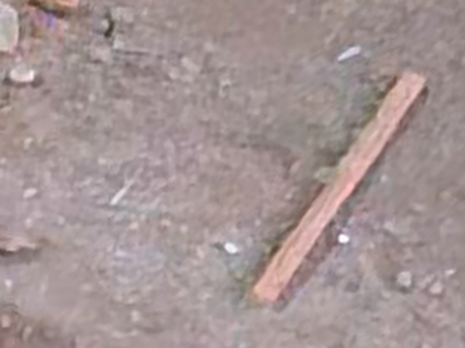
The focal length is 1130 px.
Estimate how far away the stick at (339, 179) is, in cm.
43.9
